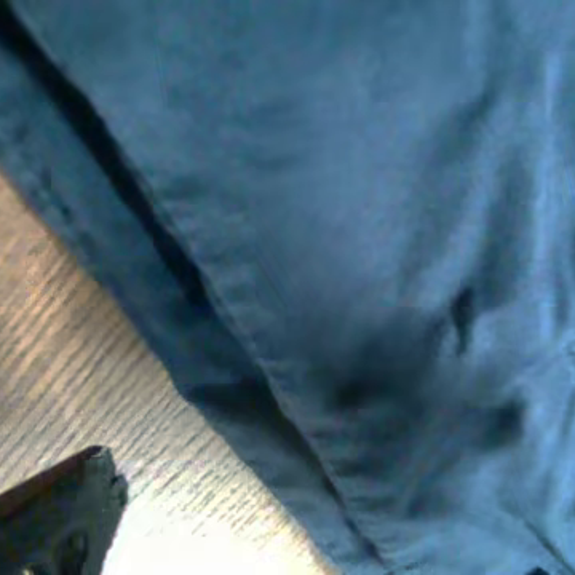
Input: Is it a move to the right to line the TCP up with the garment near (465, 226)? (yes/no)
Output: Yes
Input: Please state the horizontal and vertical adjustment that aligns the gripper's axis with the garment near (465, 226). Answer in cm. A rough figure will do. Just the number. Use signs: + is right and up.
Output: 2, 4
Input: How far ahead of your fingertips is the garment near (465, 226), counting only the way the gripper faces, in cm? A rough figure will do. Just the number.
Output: 4
